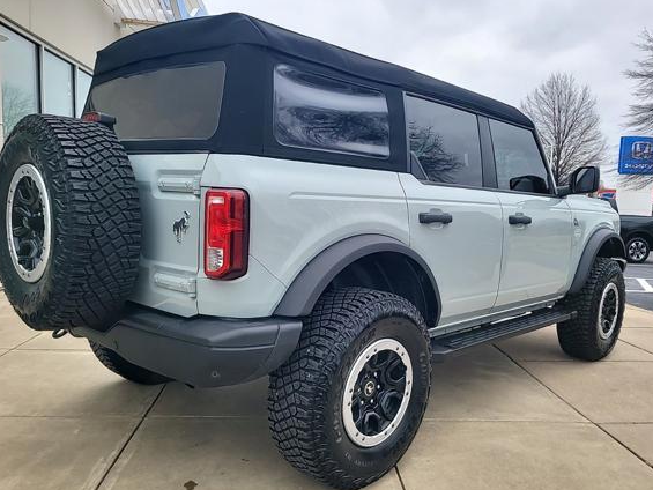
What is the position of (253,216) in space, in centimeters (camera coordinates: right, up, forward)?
(-28, 11, 208)

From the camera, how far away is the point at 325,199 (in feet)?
7.70

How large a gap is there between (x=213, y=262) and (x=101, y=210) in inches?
18.4

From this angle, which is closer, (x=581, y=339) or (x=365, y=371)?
(x=365, y=371)

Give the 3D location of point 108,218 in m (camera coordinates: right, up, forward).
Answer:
(-0.84, 0.10, 2.10)

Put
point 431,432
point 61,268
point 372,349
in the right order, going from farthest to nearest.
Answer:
point 431,432 → point 372,349 → point 61,268

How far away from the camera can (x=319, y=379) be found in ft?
7.26

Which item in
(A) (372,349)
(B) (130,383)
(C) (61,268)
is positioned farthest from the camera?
(B) (130,383)

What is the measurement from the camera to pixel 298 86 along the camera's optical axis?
2425 millimetres

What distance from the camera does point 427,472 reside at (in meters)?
2.66

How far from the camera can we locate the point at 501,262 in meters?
3.41

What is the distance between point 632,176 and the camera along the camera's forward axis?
29.2 m

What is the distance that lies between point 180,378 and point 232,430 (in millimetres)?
1045

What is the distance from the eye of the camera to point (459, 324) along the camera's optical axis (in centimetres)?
337

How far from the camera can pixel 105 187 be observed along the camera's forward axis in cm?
212

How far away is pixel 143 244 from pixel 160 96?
0.76 m

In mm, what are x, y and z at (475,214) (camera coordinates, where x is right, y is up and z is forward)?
(886, 182, 3171)

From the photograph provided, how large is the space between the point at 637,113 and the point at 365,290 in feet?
104

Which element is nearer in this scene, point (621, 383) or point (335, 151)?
point (335, 151)

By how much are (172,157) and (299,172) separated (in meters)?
0.53

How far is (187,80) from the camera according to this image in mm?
2480

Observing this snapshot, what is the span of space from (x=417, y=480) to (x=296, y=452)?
2.32 ft

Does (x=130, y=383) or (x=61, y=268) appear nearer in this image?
(x=61, y=268)
